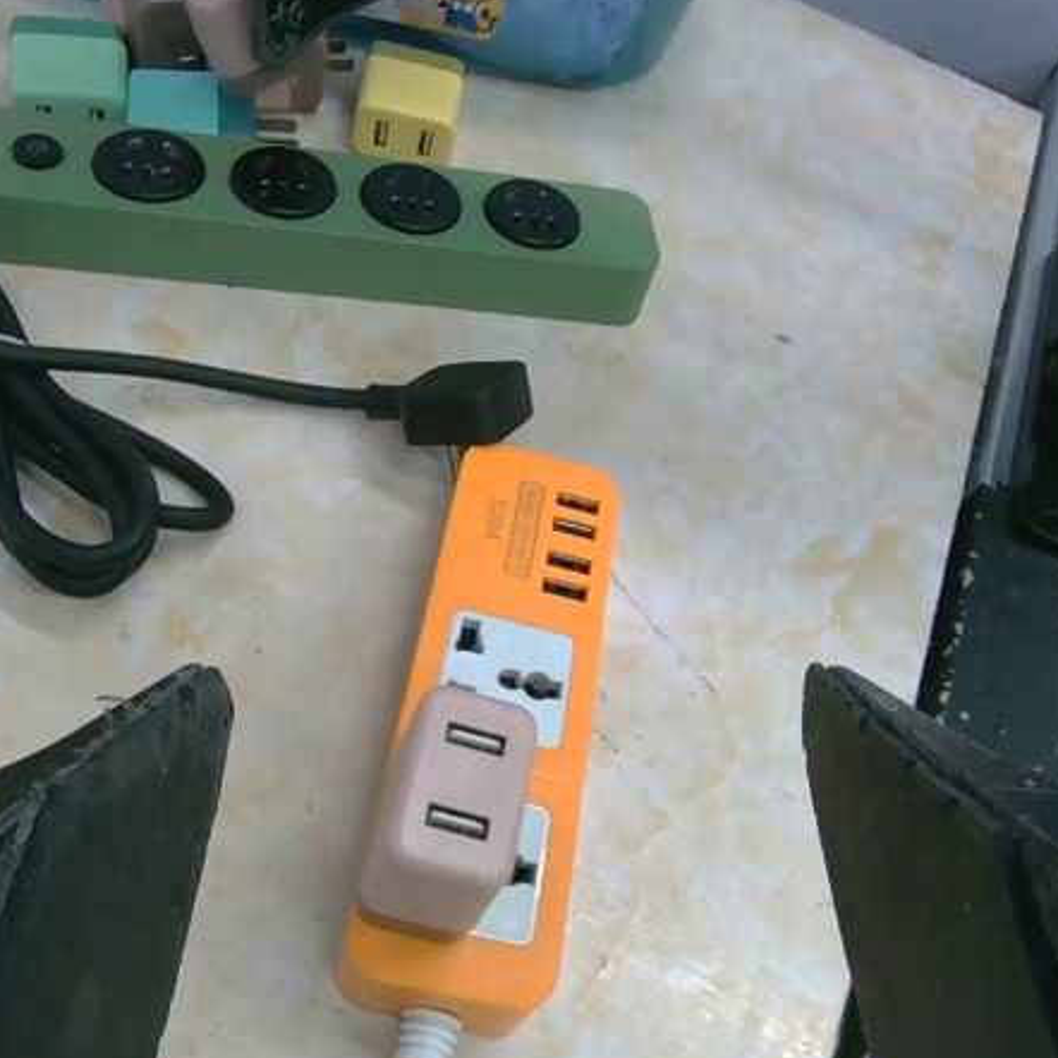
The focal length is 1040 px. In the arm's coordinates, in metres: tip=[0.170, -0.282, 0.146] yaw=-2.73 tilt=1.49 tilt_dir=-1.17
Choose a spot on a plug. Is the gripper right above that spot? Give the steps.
Plug: pixel (441, 858)
Spot straight below the gripper: (455, 842)
Offset right in the image ≈ -0.003 m
Offset up in the image ≈ -0.003 m
Image right, in the arm's axes = (cos(yaw), sin(yaw)) = (cos(-2.73), sin(-2.73)) = (-0.916, -0.400)
Image up, in the arm's axes = (-sin(yaw), cos(yaw)) = (0.400, -0.916)
Move = offset right × image right + offset up × image up = -0.003 × (-0.916, -0.400) + (-0.003) × (0.400, -0.916) = (0.002, 0.004) m
New position = tip + move = (0.170, -0.282) + (0.002, 0.004) = (0.172, -0.278) m
Length of the move = √(0.002² + 0.004²) = 0.004 m
Lined up (within 0.02 m)? 0.004 < 0.02, so yes
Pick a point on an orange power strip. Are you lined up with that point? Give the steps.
Orange power strip: pixel (513, 630)
Spot straight below the gripper: (455, 842)
Offset right in the image ≈ 0.019 m
Offset up in the image ≈ 0.076 m
Image right, in the arm's axes = (cos(yaw), sin(yaw)) = (cos(-2.73), sin(-2.73)) = (-0.916, -0.400)
Image up, in the arm's axes = (-sin(yaw), cos(yaw)) = (0.400, -0.916)
Move = offset right × image right + offset up × image up = 0.019 × (-0.916, -0.400) + 0.076 × (0.400, -0.916) = (0.013, -0.077) m
New position = tip + move = (0.170, -0.282) + (0.013, -0.077) = (0.183, -0.359) m
Length of the move = √(0.013² + (-0.077)²) = 0.078 m
Lined up (within 0.02 m)? 0.078 ≥ 0.02, so no
